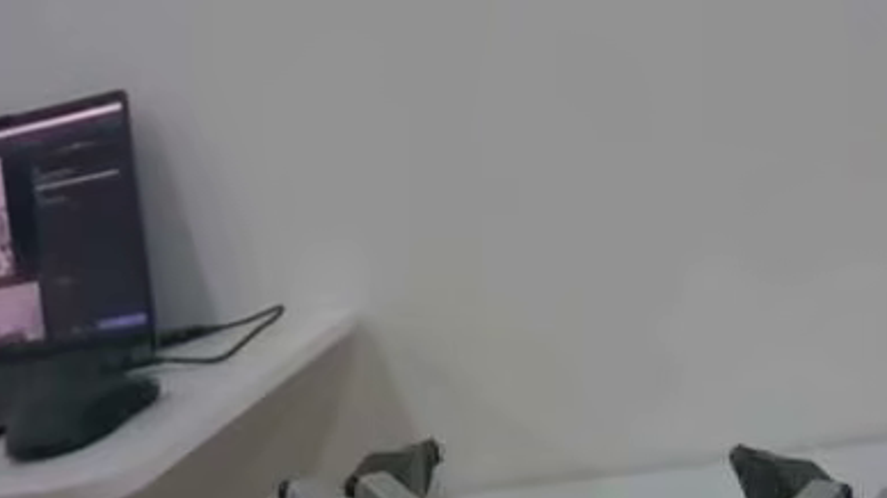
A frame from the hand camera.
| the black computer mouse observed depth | 48.5 cm |
